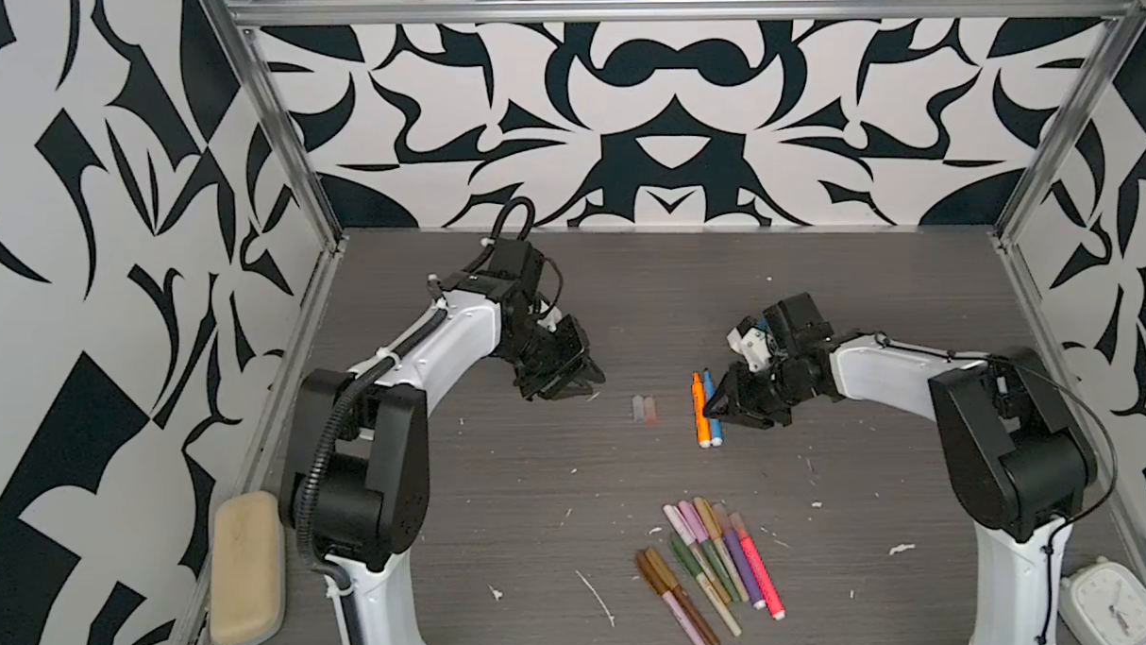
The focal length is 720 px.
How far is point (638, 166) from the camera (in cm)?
116.9
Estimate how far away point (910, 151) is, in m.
1.155
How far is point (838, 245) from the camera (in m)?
1.231
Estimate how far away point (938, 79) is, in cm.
105.1
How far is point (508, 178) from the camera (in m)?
1.190
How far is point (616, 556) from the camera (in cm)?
87.8
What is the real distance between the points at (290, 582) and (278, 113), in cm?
66.2
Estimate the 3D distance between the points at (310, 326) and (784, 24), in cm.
86.8
